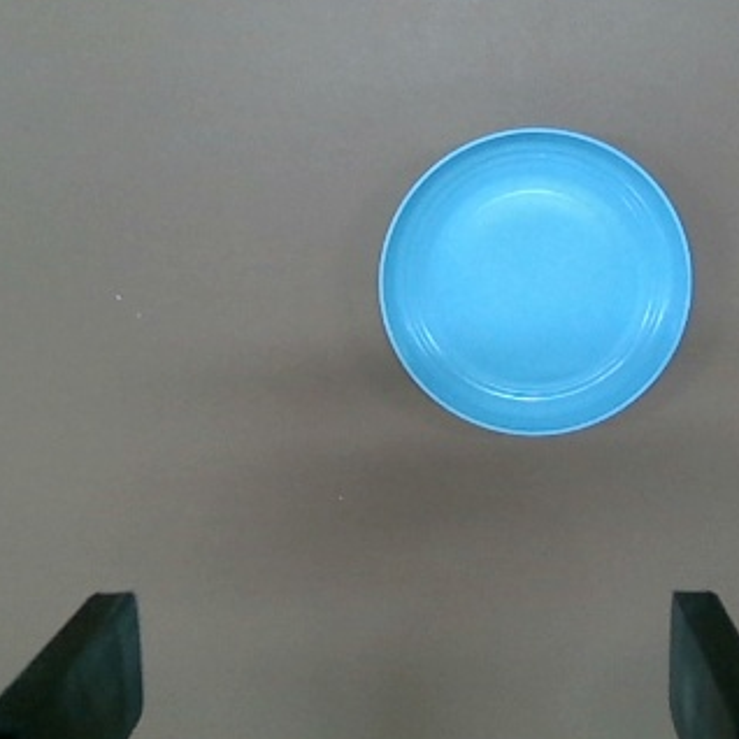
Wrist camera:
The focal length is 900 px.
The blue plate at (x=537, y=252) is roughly 19.7 cm across.
